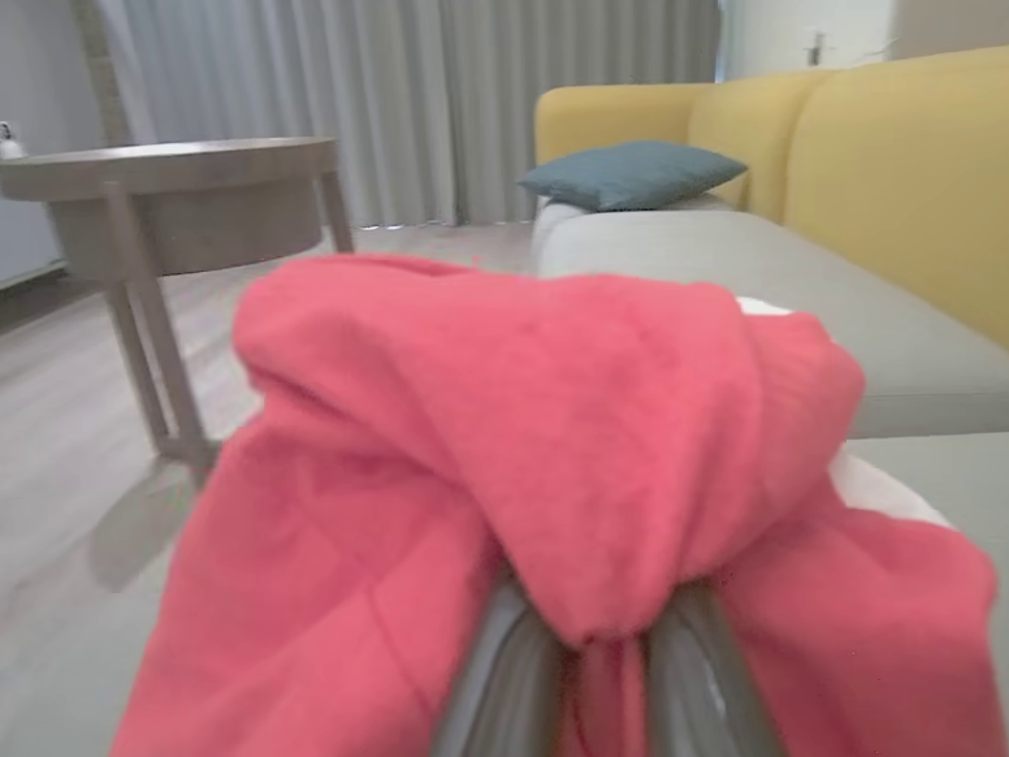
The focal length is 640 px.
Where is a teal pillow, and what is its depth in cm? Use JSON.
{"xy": [633, 176], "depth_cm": 164.5}
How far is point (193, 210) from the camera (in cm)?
82.7
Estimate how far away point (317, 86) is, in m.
3.332
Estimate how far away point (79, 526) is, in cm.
104.0
